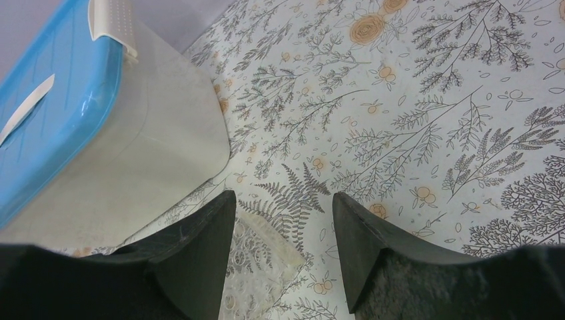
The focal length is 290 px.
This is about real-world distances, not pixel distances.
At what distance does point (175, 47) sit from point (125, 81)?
33.8cm

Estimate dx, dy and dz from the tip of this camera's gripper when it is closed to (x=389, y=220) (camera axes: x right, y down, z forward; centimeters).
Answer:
(9.3, 3.2, 10.5)

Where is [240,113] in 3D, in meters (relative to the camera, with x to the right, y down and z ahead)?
(-0.061, -0.068, 0.397)

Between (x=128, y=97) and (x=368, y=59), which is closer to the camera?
(x=128, y=97)

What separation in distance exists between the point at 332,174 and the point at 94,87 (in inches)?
8.71

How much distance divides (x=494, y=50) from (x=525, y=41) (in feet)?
0.069

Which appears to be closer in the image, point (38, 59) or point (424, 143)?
point (424, 143)

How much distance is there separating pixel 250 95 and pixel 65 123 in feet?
0.728

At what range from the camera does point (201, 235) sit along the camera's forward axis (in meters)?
0.091

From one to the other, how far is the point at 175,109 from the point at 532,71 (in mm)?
329

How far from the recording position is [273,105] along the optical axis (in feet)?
1.208

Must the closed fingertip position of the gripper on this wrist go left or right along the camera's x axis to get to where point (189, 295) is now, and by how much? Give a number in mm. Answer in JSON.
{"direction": "left", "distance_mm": 26}

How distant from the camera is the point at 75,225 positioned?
35.2cm

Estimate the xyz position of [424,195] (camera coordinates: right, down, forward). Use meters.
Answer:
(0.119, 0.027, 0.245)

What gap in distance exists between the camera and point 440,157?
0.246 meters

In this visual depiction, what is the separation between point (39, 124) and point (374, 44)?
35.0 cm

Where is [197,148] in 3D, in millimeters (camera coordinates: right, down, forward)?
(-102, -17, 336)

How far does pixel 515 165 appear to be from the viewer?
217 mm

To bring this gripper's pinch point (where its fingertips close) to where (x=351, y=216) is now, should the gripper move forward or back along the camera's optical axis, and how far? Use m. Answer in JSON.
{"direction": "back", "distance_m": 0.040}

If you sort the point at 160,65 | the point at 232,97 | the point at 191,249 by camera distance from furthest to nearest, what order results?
the point at 232,97
the point at 160,65
the point at 191,249

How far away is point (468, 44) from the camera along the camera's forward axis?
0.855 ft

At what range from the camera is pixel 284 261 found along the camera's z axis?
0.970ft

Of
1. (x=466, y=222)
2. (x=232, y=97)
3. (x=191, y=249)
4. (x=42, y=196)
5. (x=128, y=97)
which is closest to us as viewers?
(x=191, y=249)

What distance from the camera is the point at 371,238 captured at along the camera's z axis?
0.281ft

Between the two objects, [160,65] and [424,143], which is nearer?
[424,143]

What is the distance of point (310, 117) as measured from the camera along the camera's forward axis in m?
0.332

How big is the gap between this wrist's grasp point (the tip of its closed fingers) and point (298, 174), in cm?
16.9
